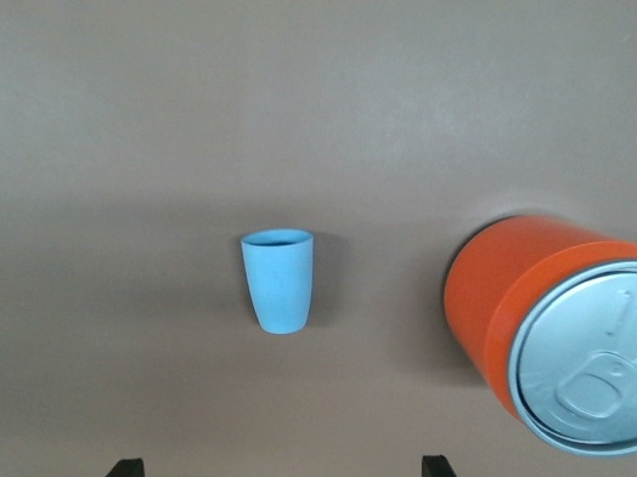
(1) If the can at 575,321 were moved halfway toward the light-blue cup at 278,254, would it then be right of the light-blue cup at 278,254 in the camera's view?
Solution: yes
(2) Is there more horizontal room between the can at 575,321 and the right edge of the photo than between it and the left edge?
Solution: no
